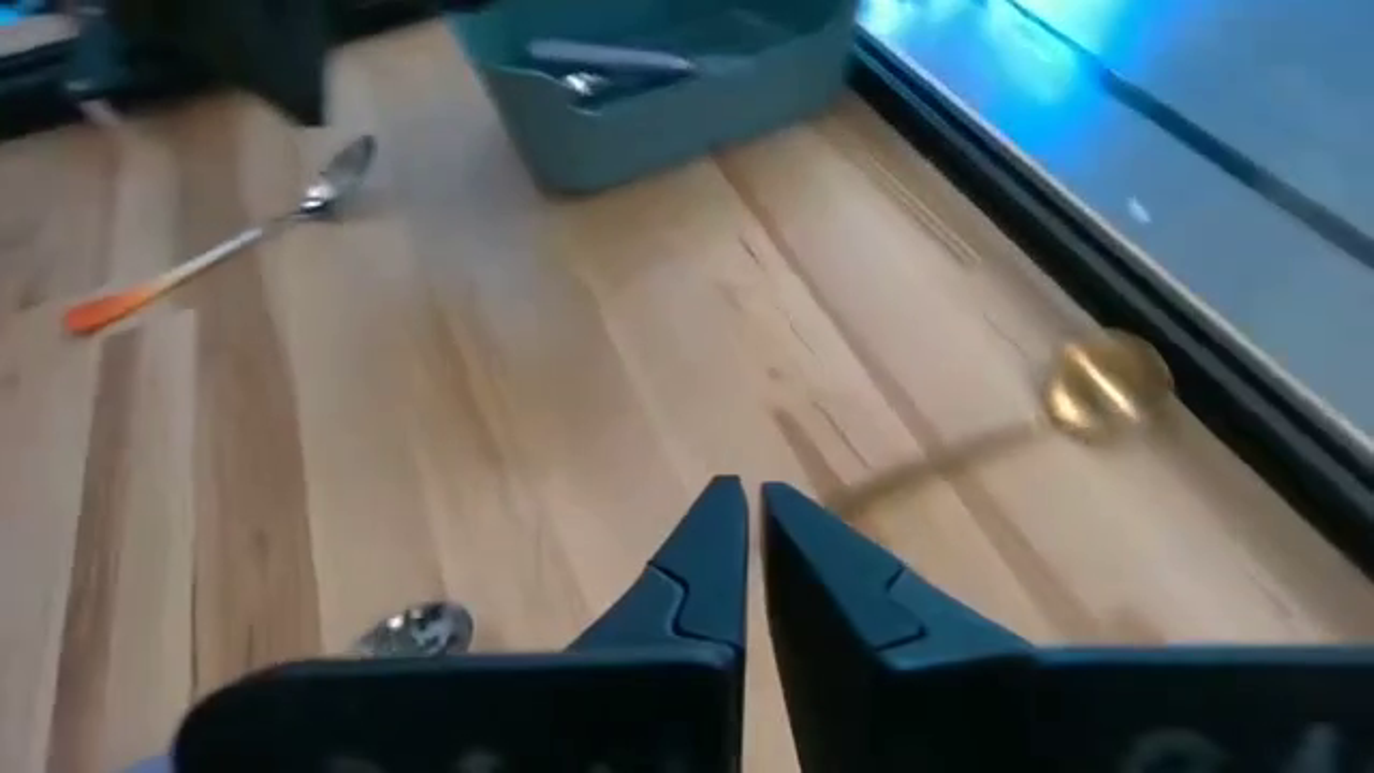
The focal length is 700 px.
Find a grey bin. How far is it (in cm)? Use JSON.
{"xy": [741, 99], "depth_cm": 34.4}
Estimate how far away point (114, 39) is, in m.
0.45
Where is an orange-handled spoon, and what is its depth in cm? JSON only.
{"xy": [97, 312], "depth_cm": 33.7}
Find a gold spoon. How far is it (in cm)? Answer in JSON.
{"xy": [1108, 385], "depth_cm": 25.2}
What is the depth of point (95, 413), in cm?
30.4
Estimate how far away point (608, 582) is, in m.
0.24
